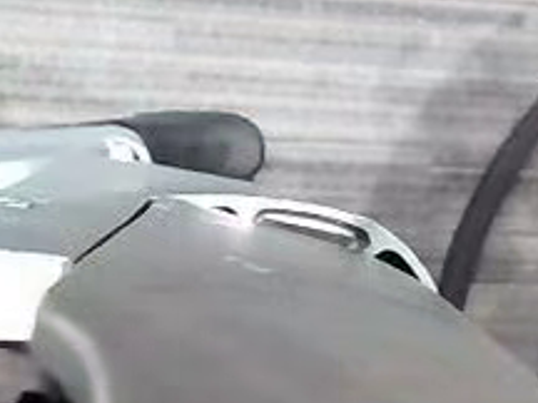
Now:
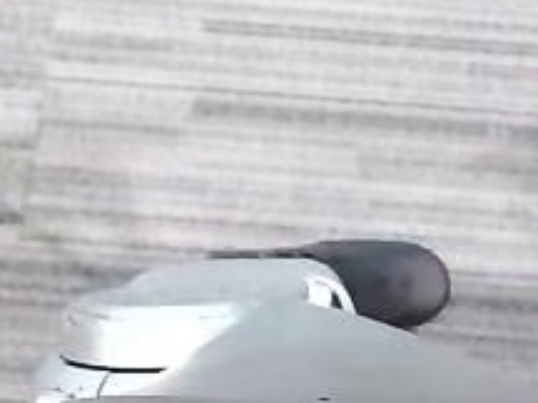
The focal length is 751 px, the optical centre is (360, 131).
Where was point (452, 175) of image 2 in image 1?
[267, 47]
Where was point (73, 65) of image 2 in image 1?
out of view
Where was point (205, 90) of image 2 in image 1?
out of view
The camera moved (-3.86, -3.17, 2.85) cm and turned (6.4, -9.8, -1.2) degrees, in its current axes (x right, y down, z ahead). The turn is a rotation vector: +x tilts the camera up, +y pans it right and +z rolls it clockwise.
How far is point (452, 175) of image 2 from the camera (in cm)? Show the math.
In image 1: (267, 47)
Lens distortion: small
Without the rotation = (267, 47) rotated by (-6.4, 9.8, 1.2) degrees = (397, 131)
Disparity in x = 397 − 452 = -55 px
Pixels from centre = 397 − 360 = 37 px
Depth = (focal length × move right − pixels from centre × move ahead) ÷ disparity = (751 × (-3.86) − 37 × 2.85) ÷ (-55) = (-2898.86 − 105.45) ÷ (-55) = -3004.31 ÷ (-55) = 54.6 cm
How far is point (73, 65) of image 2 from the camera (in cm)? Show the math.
In image 1: out of view, so can't triangulate
Depth ≈ 57.2 cm
